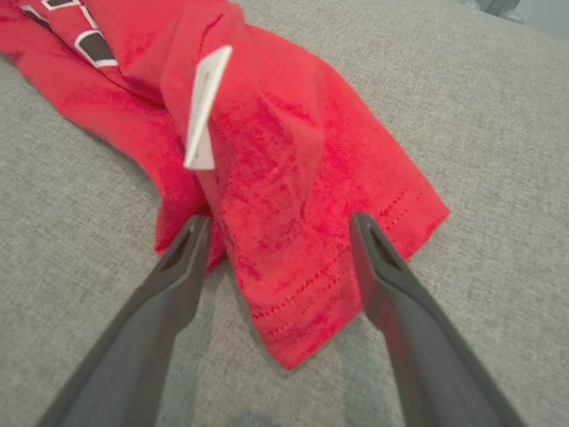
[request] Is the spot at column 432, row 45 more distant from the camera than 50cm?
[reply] no
